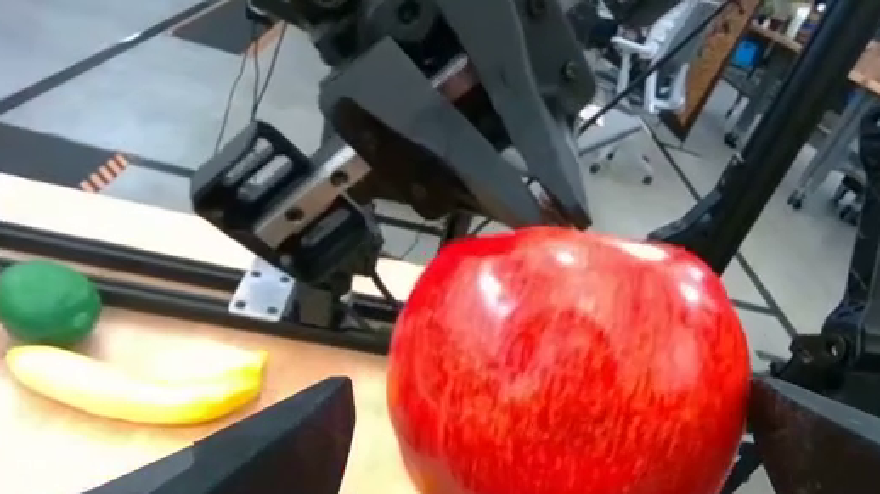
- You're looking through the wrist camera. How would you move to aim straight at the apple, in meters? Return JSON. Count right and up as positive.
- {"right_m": 0.002, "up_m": 0.012}
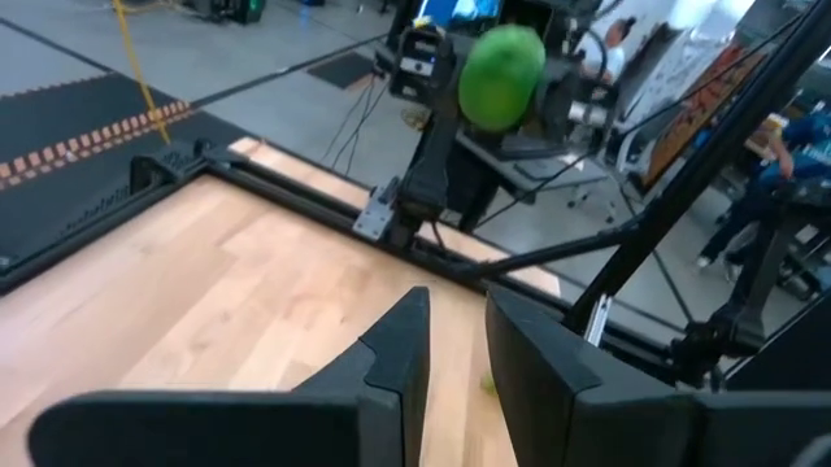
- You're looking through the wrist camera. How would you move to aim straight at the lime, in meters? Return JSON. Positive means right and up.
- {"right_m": 0.036, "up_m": 0.061}
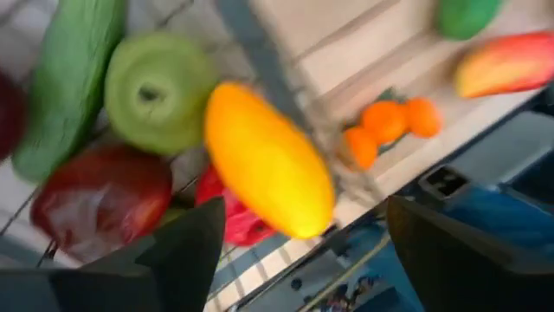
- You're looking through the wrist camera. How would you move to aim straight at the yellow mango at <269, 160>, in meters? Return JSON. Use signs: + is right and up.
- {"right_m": -0.016, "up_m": 0.001}
